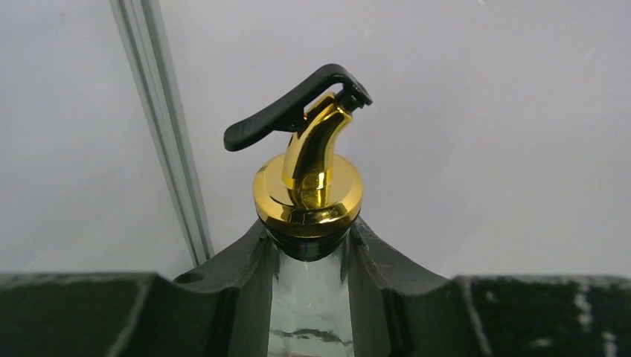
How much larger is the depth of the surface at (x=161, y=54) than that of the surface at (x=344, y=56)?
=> Depth difference is 7.3cm.
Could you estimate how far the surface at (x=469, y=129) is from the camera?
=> It's 24.7cm away.
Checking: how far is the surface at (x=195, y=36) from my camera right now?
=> 31.1cm, roughly.
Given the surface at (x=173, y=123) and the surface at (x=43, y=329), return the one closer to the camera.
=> The nearer one is the surface at (x=43, y=329).
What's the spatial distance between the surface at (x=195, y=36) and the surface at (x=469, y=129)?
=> It's about 26.6cm.
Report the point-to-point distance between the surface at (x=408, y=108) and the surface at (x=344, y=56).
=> Approximately 6.6cm.
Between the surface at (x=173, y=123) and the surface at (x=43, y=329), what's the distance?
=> About 39.2cm apart.
